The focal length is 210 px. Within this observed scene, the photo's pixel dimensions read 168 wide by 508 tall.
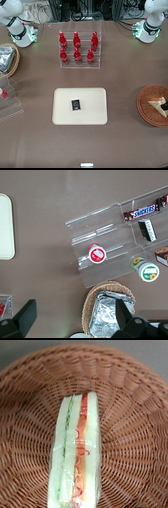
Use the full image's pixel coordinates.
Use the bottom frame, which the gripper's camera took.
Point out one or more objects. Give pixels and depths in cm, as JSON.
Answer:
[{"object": "basket", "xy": [144, 430], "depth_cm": 30.0}]

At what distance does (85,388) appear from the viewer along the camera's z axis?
0.298m

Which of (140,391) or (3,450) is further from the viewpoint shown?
(3,450)

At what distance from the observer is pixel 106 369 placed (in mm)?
270

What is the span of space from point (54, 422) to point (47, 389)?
0.158 feet

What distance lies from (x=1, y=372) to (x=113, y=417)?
0.155 m

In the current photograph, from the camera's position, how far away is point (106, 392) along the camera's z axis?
29.7 cm

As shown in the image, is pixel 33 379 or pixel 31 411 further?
pixel 31 411

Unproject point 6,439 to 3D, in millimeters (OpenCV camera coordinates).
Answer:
(-110, 23, 311)

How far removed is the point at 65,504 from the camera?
23.0 centimetres

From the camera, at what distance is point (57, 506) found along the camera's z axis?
23.2 cm

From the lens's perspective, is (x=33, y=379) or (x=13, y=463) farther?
(x=13, y=463)

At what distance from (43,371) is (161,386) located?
0.149 m

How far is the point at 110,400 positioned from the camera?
299 mm

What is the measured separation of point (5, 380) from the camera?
0.264 m

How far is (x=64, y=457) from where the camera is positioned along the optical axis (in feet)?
0.773

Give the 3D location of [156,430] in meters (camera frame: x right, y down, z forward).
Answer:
(0.104, 0.009, 0.295)

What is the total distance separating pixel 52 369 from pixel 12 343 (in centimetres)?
8.7
